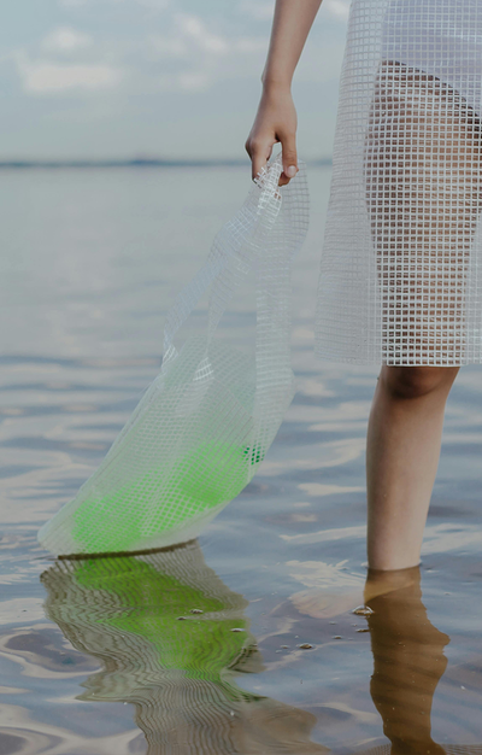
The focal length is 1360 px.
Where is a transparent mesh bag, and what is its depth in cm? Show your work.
Location: (201, 393)
Opposite edges: (122, 549), (303, 169)
Size in the image = √((303 − 122)² + (549 − 169)²) = 421 px
Real size ≈ 64.0 cm
Depth = focal length × real size / size in the image = 1360 × 64.0 / 421 = 206.7 cm
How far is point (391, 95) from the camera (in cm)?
183.1
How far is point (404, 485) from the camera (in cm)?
198.3
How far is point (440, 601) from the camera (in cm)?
191.8
